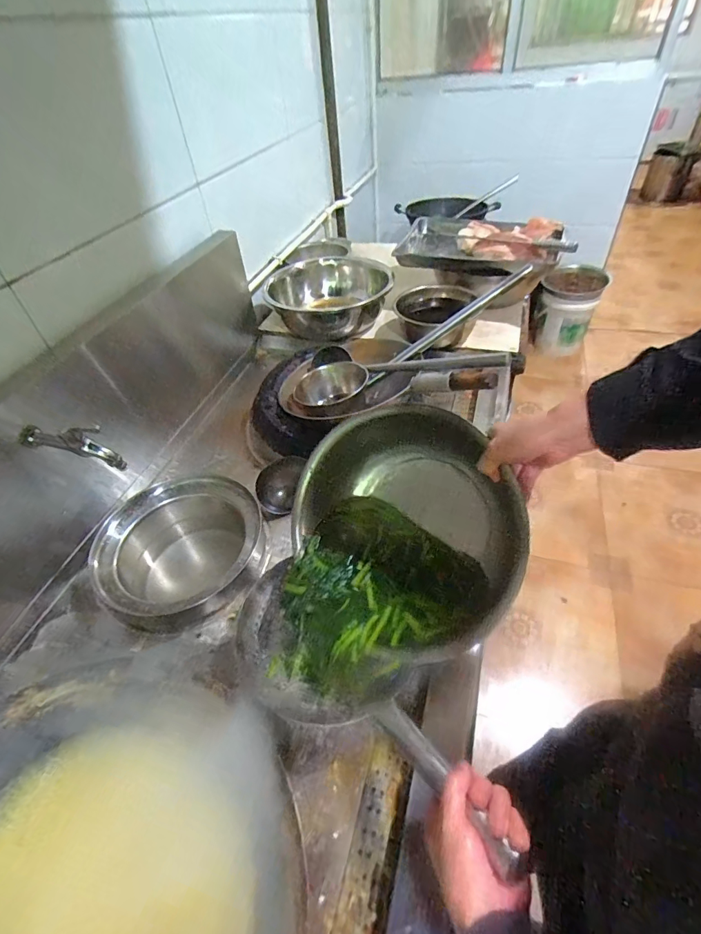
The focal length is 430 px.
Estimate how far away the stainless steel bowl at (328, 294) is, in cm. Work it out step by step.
Edges: (262, 295), (393, 285)
Physical size ≈ 39.7 cm
Size in the image = √((393 - 262)² + (295 - 285)²) = 131 px
Distance from the camera = focal length × physical size / size in the image = 430 × 39.7 / 131 = 130.3 cm
